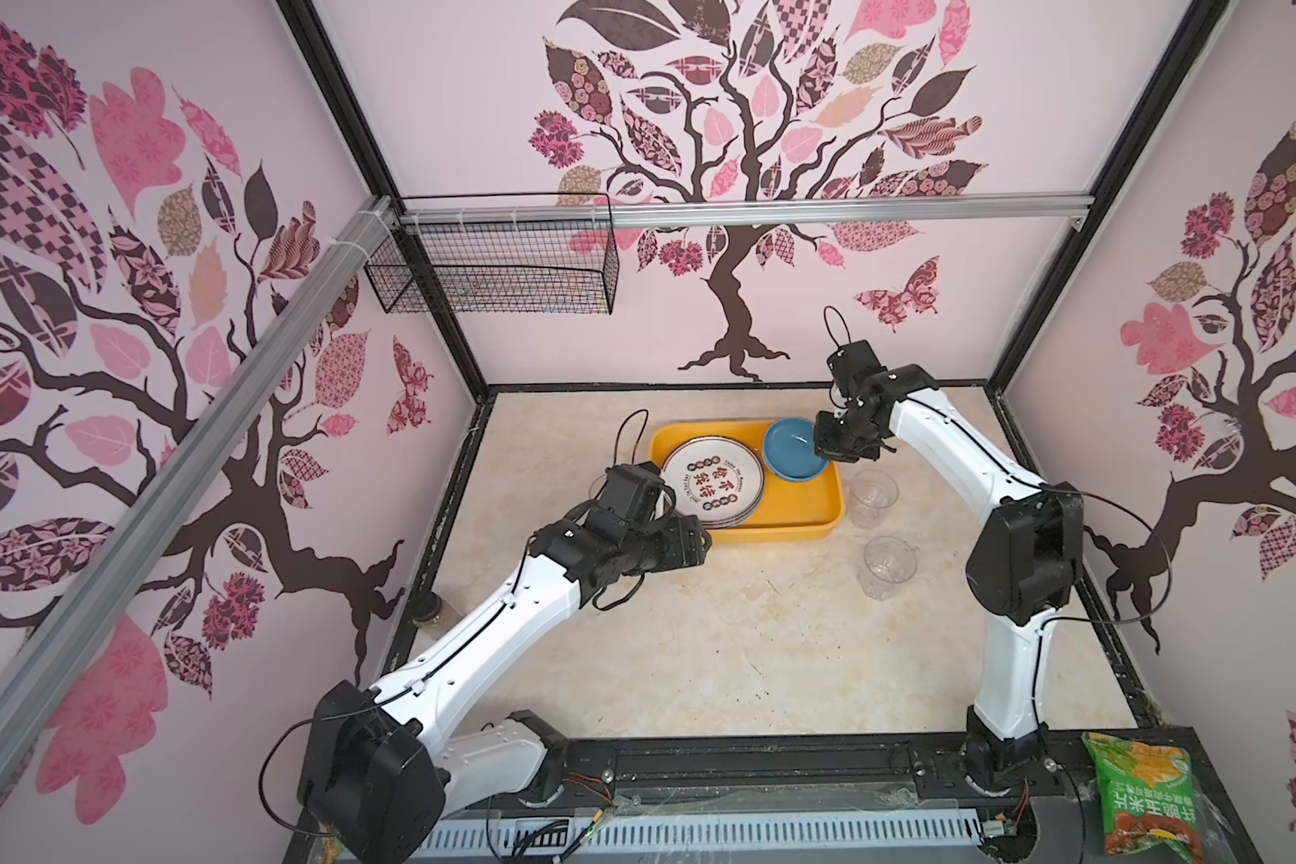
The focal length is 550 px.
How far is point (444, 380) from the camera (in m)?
1.147
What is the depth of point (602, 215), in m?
0.913
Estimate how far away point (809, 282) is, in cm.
109.1
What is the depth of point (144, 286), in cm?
53.9
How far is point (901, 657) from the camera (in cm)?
87.0
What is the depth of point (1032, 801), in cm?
73.4
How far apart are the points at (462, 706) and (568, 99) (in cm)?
81.6
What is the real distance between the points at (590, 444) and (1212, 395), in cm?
102.8
